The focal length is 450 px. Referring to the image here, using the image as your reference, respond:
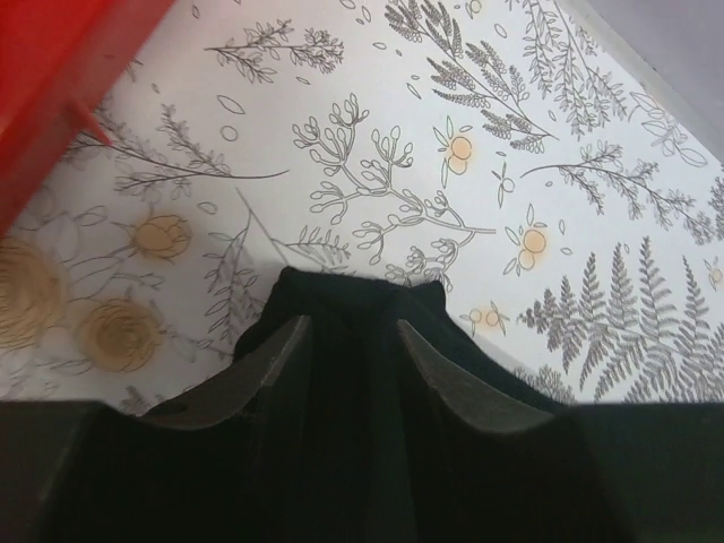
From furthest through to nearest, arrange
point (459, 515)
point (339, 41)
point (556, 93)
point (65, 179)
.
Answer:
1. point (556, 93)
2. point (339, 41)
3. point (65, 179)
4. point (459, 515)

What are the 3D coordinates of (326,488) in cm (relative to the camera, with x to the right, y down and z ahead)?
(-1.1, 8.6, 17.9)

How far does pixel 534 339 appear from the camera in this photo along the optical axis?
0.214 meters

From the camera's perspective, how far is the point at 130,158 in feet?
0.538

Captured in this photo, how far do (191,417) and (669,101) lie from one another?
0.933 feet

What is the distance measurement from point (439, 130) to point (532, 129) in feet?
0.164

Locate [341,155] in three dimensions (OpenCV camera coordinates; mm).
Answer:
(-5, -50, 187)

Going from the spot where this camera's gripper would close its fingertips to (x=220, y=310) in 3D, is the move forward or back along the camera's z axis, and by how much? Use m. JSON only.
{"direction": "forward", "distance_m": 0.024}

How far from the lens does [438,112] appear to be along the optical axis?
199 mm

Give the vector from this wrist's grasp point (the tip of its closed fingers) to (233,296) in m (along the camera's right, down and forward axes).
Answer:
(-0.046, -0.010, 0.025)

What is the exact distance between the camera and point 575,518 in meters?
0.036

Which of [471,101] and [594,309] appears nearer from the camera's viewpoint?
[471,101]

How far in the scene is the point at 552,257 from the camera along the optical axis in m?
0.216

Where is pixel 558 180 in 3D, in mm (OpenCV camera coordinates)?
(101, -47, 217)

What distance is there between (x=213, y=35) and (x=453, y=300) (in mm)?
148

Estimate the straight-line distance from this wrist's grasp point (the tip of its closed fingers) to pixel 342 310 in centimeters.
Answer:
2.9

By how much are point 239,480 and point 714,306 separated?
0.940 feet

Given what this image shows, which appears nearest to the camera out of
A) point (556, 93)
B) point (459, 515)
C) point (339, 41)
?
point (459, 515)

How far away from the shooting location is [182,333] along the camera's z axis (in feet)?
0.556

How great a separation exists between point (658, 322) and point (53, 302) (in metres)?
0.283

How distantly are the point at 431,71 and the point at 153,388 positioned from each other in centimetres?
17.7

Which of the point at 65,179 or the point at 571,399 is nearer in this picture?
the point at 65,179

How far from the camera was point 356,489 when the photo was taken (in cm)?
18.3

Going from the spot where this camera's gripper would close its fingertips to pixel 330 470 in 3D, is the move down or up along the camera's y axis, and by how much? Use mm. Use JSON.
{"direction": "down", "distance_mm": 61}

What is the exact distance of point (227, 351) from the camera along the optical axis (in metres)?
0.174

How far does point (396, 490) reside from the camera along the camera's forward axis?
0.189 meters
